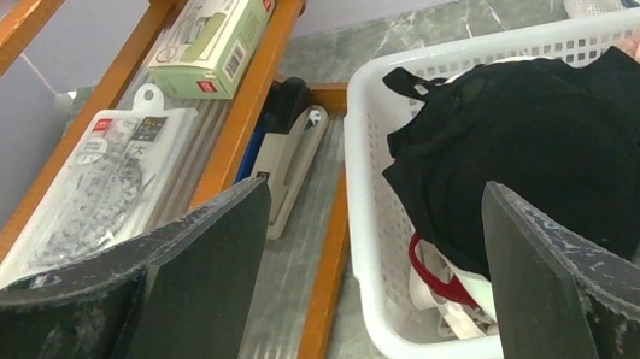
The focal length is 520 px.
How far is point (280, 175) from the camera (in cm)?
47.1
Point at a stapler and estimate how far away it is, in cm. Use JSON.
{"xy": [285, 151], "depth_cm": 47.7}
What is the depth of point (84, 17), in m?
0.621
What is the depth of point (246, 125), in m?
0.362
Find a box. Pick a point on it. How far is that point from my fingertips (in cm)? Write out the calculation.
Where the fingertips would meet: at (375, 191), depth: about 14.9 cm
Box: at (212, 36), depth: about 38.4 cm
Forward = object depth - fingertip depth = 38.4 - 14.9 = 23.5 cm
Right of the fingertips: about -13.0 cm
Down from the fingertips: about -8.6 cm
Distance = sqrt(forward^2 + right^2 + down^2) = sqrt(23.5^2 + (-13.0)^2 + (-8.6)^2) = 28.2 cm
